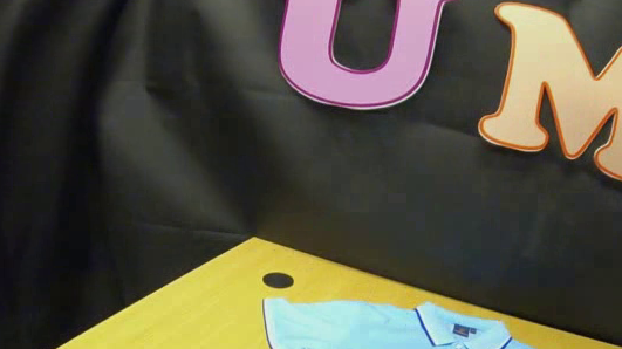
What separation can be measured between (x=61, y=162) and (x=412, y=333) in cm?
86.1

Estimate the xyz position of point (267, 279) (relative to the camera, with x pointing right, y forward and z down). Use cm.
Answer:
(-7.5, 60.7, 19.9)

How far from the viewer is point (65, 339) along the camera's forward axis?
775mm

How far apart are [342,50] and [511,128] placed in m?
0.31

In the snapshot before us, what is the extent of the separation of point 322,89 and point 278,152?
6.23 inches

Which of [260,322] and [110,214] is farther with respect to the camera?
[110,214]

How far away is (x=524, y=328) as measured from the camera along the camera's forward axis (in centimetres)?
50.4

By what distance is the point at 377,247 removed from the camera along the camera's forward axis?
2.120ft

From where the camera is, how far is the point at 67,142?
2.535 feet

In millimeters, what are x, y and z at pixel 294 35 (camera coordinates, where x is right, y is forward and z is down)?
(-33, 661, -299)

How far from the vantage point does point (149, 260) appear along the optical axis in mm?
815

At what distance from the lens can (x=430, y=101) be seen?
0.58 meters

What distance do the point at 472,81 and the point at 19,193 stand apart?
941 millimetres

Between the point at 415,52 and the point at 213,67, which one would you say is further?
the point at 213,67

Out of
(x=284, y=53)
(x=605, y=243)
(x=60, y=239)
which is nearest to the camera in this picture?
(x=605, y=243)

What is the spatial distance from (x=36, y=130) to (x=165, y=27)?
388 mm

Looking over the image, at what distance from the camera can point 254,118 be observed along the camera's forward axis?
2.360 ft

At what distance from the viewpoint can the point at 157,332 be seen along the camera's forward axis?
43.0 cm

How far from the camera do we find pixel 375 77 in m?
0.61

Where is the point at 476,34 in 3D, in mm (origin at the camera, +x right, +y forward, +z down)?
(254, 534, -276)

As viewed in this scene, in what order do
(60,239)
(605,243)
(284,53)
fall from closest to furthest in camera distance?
(605,243) → (284,53) → (60,239)

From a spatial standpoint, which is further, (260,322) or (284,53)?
(284,53)

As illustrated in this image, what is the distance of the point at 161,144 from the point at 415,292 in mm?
632
